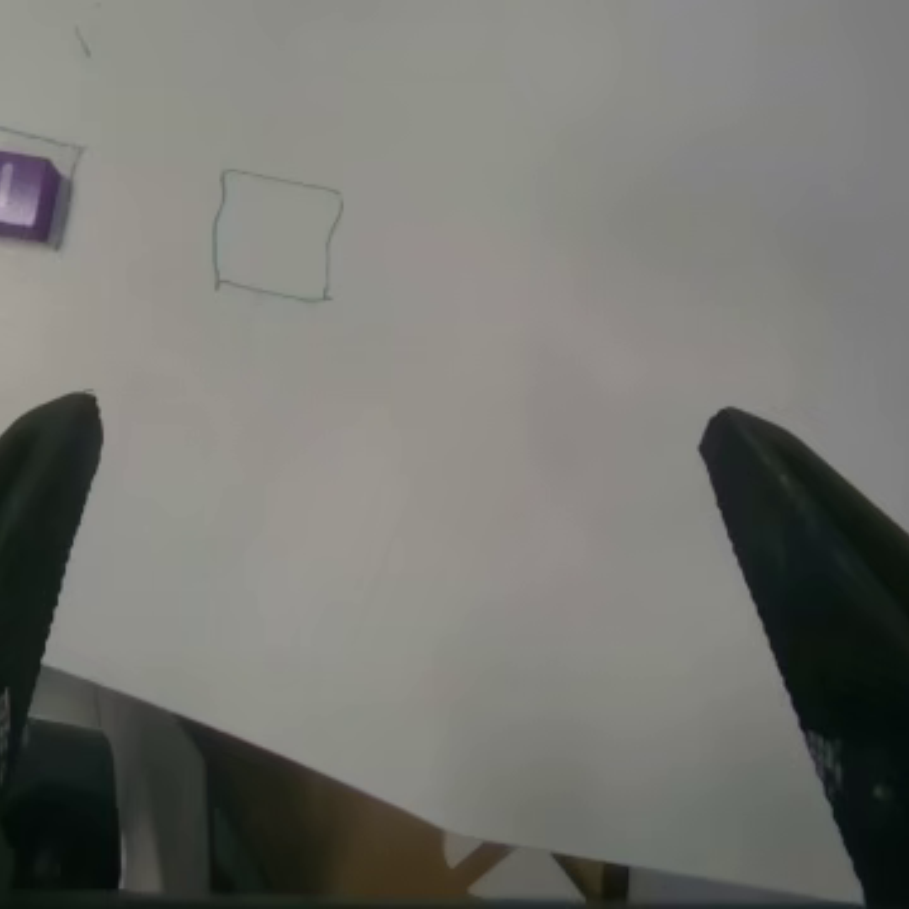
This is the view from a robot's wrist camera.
Could a parallel gripper set to 1 inch close around the pen-drawn square at column 279, row 215? No
Tell me how far into the scene the pen-drawn square at column 279, row 215 sits, measured from the camera. 13.2 inches
